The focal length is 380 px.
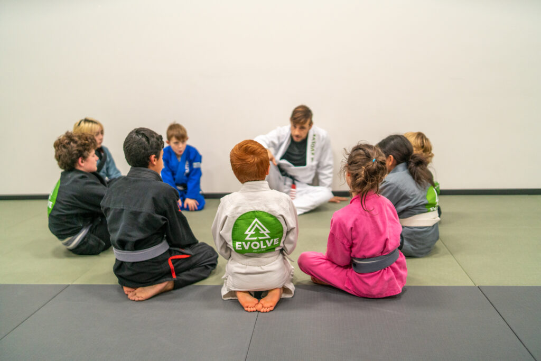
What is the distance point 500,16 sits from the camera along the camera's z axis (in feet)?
11.8

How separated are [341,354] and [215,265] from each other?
1.11 m

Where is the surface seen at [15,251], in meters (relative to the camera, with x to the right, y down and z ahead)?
(-2.06, 0.57, 3.03)

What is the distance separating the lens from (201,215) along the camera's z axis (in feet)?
12.2

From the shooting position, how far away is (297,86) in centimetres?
390

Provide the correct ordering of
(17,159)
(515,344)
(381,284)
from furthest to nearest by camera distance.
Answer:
(17,159)
(381,284)
(515,344)

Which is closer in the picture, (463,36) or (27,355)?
(27,355)

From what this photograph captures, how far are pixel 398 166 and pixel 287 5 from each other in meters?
2.08

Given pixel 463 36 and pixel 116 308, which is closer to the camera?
pixel 116 308

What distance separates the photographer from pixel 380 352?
177 centimetres

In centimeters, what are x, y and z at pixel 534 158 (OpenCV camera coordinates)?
(273, -23, 388)

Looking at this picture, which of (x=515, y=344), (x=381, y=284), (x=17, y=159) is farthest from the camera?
(x=17, y=159)

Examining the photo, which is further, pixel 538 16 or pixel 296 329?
pixel 538 16

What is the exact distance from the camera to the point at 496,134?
3859 mm

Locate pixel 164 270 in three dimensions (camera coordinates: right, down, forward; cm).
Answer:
(-65, 56, 231)

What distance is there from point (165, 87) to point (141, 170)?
2.05 metres

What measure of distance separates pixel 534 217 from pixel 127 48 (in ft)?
14.0

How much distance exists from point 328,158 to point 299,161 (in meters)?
0.30

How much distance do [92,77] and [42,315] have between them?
2.78 metres

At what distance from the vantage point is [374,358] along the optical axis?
1.73 m

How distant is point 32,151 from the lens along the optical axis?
4332 millimetres

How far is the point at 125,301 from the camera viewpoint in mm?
2283

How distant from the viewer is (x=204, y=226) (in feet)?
11.2
